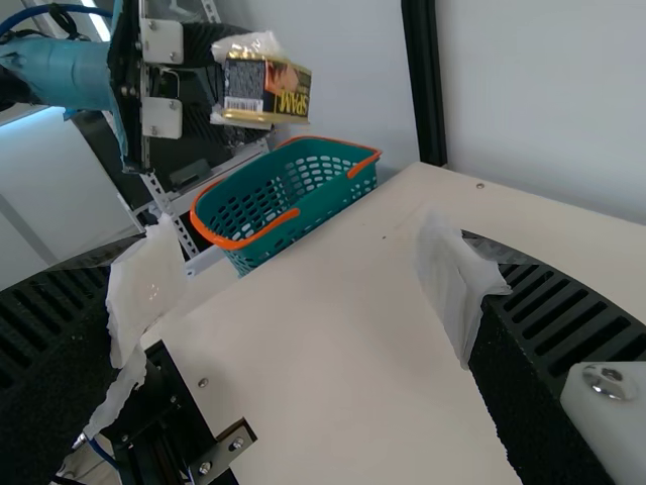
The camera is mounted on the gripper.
> Is the spot at (109, 173) nearer the camera than the spot at (495, 133), or is it the reverse?
(1) the spot at (109, 173) (2) the spot at (495, 133)
2
> In this image, which is closer: the spot at (186, 385) or the spot at (75, 150)?
(1) the spot at (75, 150) (2) the spot at (186, 385)
2
> Taking depth into account, what's the distance between the spot at (495, 133) and the spot at (109, 173)?
(1) 105 cm (2) 14 cm (3) 54 cm (4) 28 cm
1
